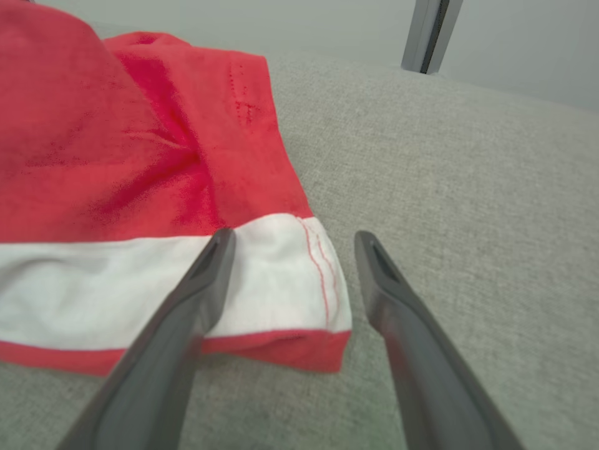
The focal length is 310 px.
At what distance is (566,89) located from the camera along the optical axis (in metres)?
0.447

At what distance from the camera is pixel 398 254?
0.130 meters

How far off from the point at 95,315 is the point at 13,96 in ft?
0.236

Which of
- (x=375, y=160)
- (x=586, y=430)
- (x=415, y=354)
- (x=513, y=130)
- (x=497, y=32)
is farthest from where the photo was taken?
(x=497, y=32)

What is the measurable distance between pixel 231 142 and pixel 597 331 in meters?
0.153

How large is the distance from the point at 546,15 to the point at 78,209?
0.578 m

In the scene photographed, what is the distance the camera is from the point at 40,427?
0.093 meters

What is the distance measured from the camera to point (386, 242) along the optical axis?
13.3 centimetres

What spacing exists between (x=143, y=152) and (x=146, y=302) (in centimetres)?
5.2

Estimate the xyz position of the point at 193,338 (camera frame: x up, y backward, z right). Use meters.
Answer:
(-0.027, -0.072, -0.025)

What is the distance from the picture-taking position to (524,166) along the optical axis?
0.172 m

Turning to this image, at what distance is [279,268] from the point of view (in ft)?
0.327

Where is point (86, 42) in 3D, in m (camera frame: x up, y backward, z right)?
(0.060, -0.097, -0.070)

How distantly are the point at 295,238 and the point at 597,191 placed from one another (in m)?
0.175

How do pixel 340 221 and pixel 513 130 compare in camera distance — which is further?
pixel 513 130

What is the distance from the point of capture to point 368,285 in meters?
0.086

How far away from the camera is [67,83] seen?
96 millimetres

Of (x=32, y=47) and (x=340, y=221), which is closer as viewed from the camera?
(x=32, y=47)

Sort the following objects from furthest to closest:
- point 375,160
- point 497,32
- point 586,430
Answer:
1. point 497,32
2. point 375,160
3. point 586,430

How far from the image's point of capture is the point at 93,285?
97 mm

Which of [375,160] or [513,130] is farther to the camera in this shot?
[513,130]

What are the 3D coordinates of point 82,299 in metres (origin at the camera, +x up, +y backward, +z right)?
(-0.023, -0.095, -0.068)

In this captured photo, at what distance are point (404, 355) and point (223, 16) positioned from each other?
0.708 metres
